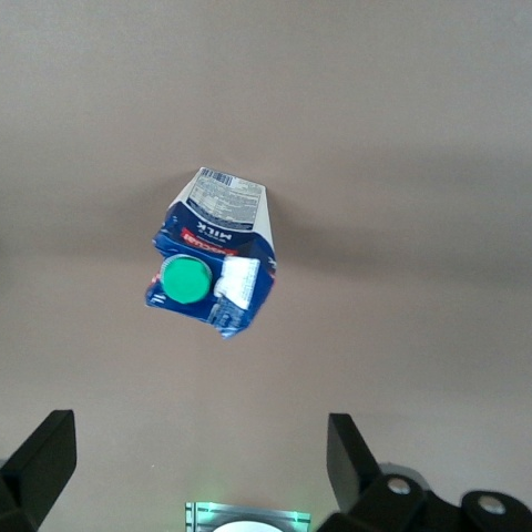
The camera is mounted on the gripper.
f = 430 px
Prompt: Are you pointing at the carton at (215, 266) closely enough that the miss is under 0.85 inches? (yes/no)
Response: No.

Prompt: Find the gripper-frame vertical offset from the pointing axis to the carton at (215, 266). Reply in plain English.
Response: Shift 1.8 inches up.

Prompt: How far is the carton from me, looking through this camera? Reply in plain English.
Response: I'd estimate 11.2 inches.

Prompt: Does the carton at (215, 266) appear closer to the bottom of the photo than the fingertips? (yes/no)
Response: No.

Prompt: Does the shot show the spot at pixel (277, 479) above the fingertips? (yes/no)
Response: No.

